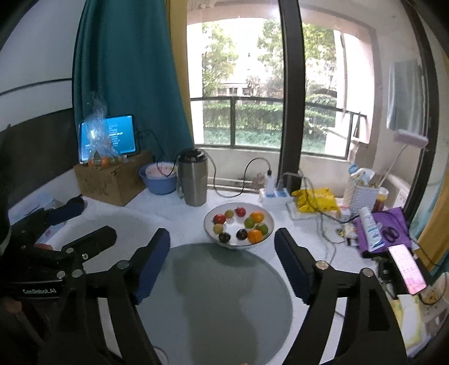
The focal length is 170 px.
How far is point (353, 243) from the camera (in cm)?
33.1
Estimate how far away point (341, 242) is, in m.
0.349
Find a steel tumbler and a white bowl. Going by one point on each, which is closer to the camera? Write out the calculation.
Steel tumbler: at (193, 180), depth ≈ 49.9 cm
White bowl: at (233, 225), depth ≈ 45.0 cm
Depths: 45.0 < 49.9
Answer: white bowl
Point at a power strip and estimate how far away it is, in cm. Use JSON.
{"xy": [276, 194], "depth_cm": 55.1}
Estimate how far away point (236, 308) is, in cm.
23.9
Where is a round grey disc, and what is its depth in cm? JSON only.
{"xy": [219, 295], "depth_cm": 26.6}
